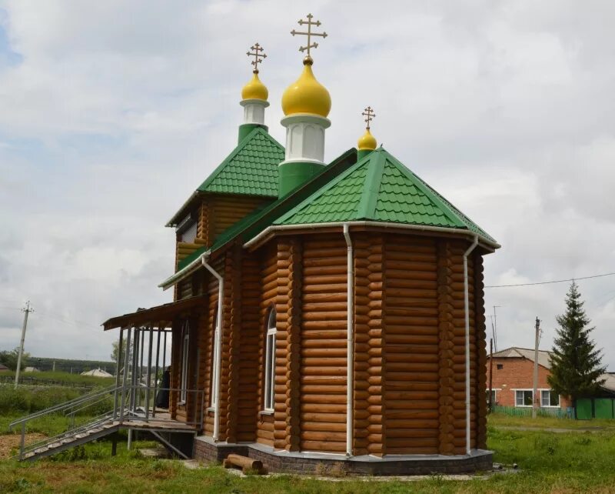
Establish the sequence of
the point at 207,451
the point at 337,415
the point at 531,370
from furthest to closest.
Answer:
1. the point at 531,370
2. the point at 207,451
3. the point at 337,415

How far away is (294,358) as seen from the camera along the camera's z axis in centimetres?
1238

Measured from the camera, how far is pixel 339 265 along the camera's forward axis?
1241cm

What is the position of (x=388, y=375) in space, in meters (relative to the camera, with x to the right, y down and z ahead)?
(1.32, 2.10, 11.96)

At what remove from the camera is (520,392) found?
44656 mm

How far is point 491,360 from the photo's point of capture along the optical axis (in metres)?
44.2

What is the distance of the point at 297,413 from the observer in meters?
12.2

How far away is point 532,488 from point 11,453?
11077mm

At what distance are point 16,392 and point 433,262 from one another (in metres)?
24.2

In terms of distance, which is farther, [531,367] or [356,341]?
[531,367]

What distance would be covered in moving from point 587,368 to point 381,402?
32.8 metres

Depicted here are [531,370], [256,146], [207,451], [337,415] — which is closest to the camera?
[337,415]

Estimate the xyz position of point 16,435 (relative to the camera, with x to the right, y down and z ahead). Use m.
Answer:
(-8.51, 5.52, 21.42)

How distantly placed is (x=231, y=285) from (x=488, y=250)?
16.2ft

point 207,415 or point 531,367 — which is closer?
point 207,415

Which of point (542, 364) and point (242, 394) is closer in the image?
point (242, 394)

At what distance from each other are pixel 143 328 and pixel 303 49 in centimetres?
738

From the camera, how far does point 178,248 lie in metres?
17.8

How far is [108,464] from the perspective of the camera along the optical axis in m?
13.4

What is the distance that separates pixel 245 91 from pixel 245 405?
33.0ft

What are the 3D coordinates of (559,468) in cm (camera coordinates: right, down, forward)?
(458, 403, 1331)

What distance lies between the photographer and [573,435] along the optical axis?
24469 millimetres

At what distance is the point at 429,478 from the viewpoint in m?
11.1
